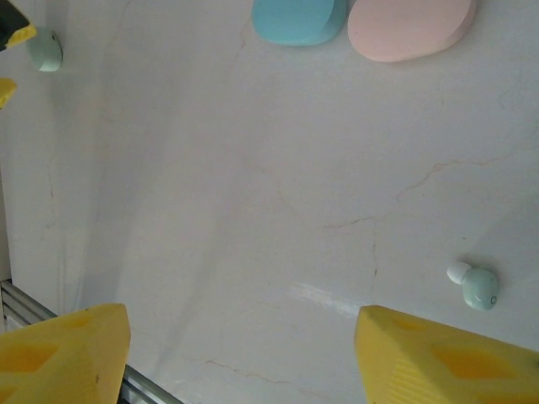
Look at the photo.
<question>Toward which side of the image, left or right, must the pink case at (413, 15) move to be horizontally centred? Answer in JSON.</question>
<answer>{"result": "left"}</answer>
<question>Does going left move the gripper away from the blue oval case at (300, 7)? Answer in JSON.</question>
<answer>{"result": true}</answer>
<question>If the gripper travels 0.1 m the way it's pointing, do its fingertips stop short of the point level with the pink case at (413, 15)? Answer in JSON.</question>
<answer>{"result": true}</answer>
